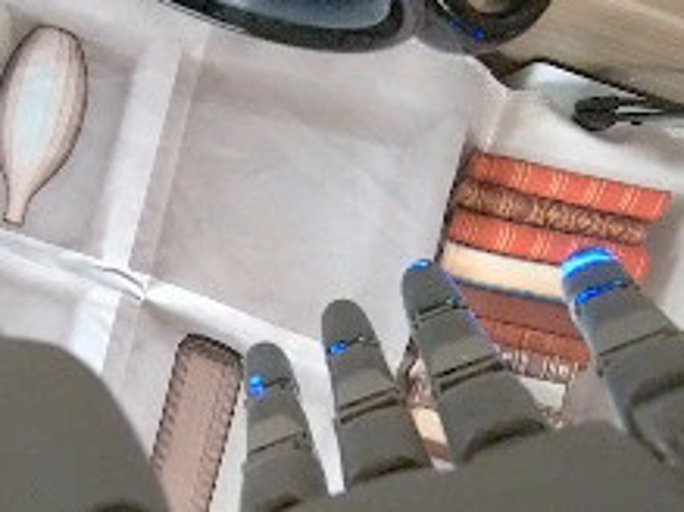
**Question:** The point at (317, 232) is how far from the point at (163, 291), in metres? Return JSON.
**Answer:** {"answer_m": 0.12}

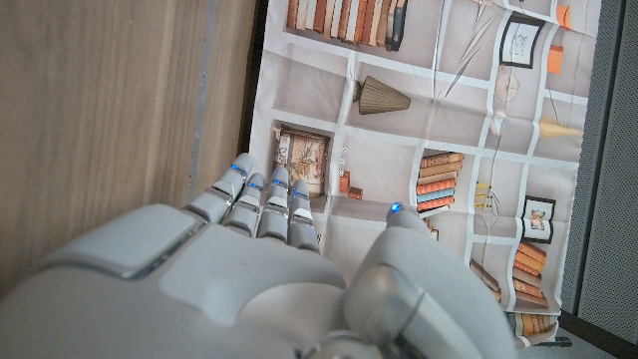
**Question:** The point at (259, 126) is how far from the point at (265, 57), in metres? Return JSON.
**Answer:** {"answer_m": 0.13}

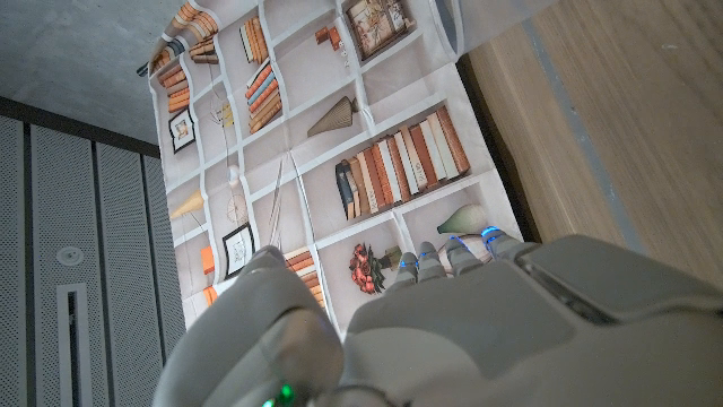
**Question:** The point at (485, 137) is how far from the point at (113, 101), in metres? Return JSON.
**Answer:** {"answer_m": 1.55}

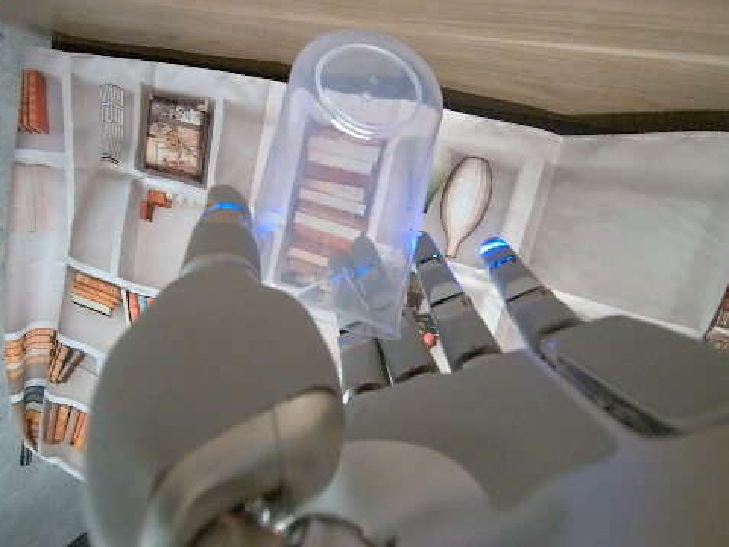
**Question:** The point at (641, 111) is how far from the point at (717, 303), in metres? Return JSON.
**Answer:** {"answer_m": 0.21}

